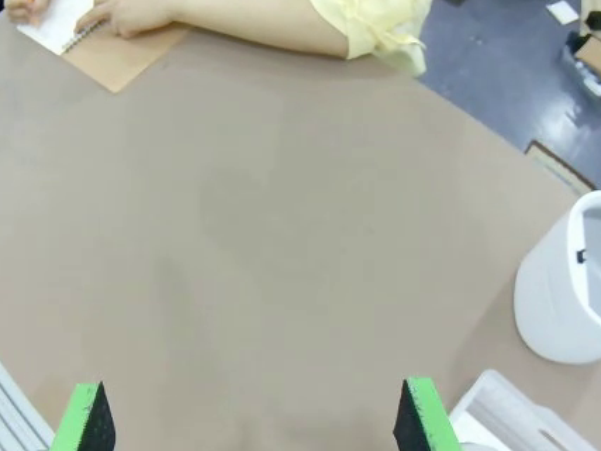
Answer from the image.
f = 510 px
### Taking depth into account, what's the distance between point column 391, row 286 and point column 341, row 243, in centimeters?
About 7.1 cm.

### How far is point column 548, row 57 from where the picture was taken, in centimeters?
About 178.7 cm.

### Depth estimate for point column 352, row 199, please. (in centimeters)
About 56.4 cm.

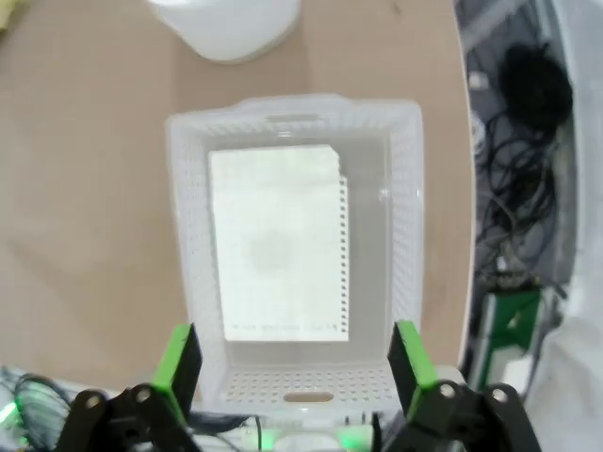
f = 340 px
### Taking depth into account, what's the distance between point column 326, row 369 and the white basket at column 186, row 236, in centimeters?
About 22.4 cm.

### How far is the white basket at column 186, row 236 from where the picture was taken, in centimeters?
About 28.8 cm.

### Depth estimate for point column 175, row 153, please. (in centimeters)
About 27.4 cm.

